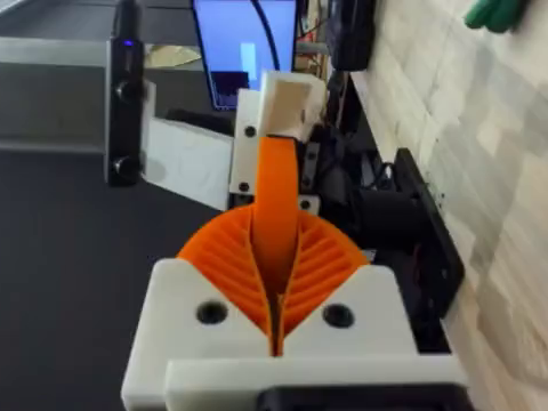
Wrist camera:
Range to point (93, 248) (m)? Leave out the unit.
2.947

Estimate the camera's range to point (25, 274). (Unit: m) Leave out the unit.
2.764

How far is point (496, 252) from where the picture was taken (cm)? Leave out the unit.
31.4

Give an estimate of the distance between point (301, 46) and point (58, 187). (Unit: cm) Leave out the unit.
247.1

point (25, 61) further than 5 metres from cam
No

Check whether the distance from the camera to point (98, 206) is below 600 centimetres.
Yes

